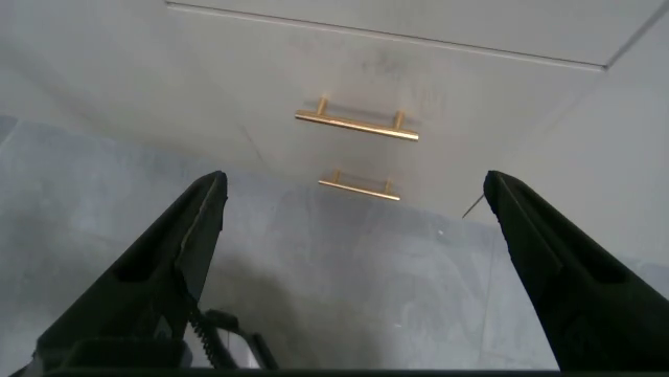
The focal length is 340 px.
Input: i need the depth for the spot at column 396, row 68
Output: 36.0 centimeters.
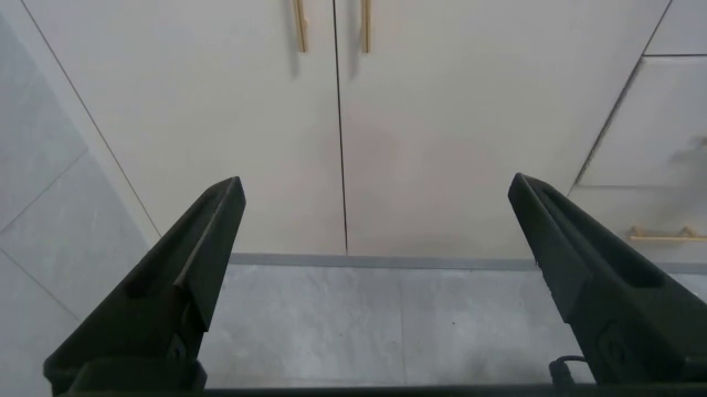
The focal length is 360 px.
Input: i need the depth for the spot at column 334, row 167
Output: 62.8 centimeters.
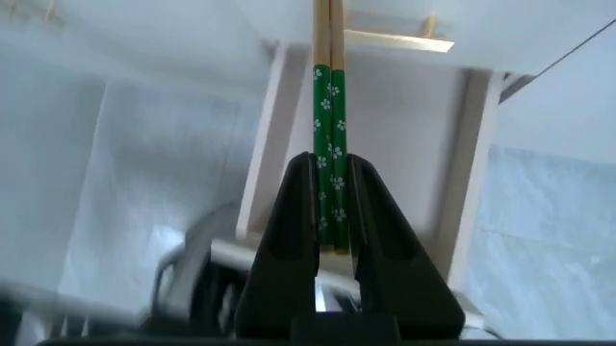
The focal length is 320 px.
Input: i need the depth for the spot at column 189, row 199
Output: 115.1 centimeters.
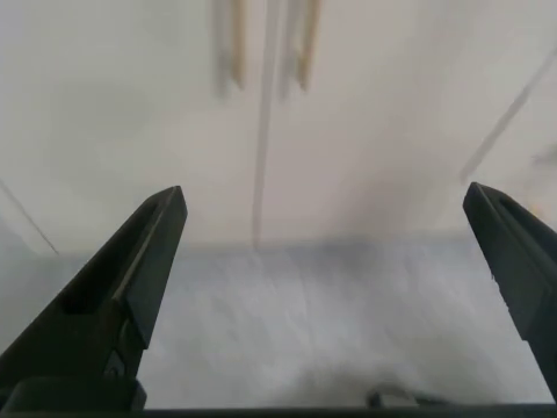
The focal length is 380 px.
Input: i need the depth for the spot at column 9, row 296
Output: 68.7 centimeters.
